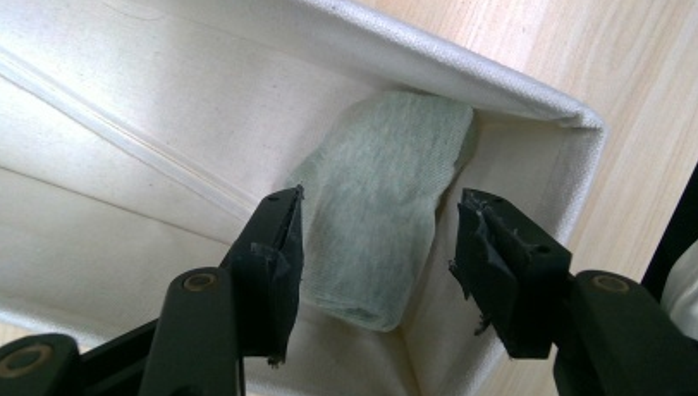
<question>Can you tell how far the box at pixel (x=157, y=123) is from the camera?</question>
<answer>7.1 inches</answer>
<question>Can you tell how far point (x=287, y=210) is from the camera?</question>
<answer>3.6 inches</answer>
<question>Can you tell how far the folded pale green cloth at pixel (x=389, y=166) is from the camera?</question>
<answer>5.1 inches</answer>
